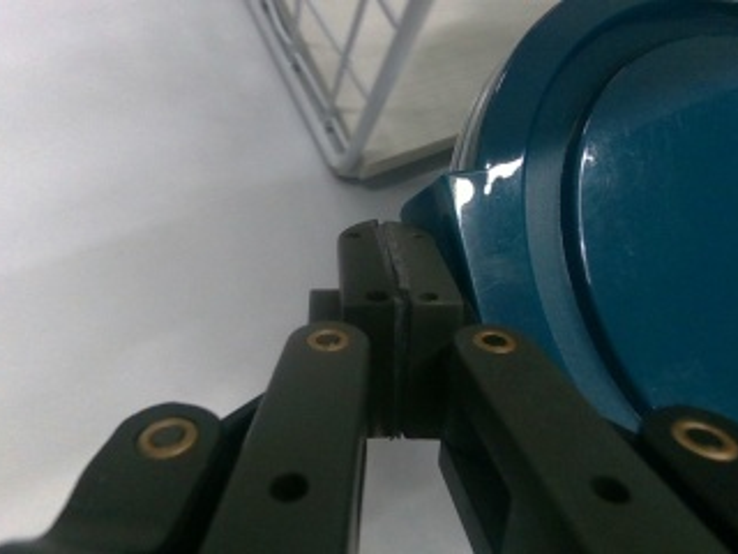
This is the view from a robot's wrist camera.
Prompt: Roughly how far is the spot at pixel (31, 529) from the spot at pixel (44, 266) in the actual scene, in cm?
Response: Around 6.6 cm.

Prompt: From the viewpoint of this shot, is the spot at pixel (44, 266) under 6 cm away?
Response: Nope.

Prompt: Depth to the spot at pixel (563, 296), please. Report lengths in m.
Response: It's 0.085 m away.

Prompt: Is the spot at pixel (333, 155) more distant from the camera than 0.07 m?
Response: Yep.

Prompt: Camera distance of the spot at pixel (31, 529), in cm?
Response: Looks like 11.7 cm.

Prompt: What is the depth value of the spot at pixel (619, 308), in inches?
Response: It's roughly 3.4 in from the lens.

